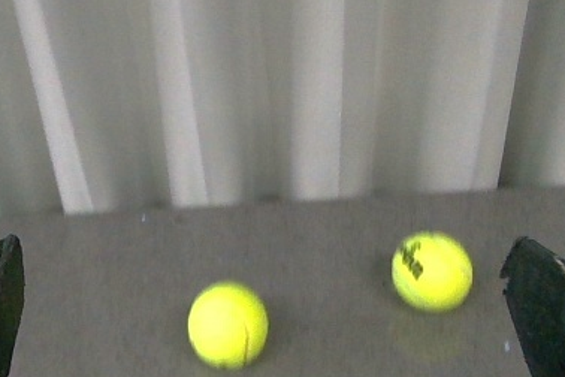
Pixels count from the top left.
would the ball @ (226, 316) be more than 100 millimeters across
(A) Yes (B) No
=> (B) No
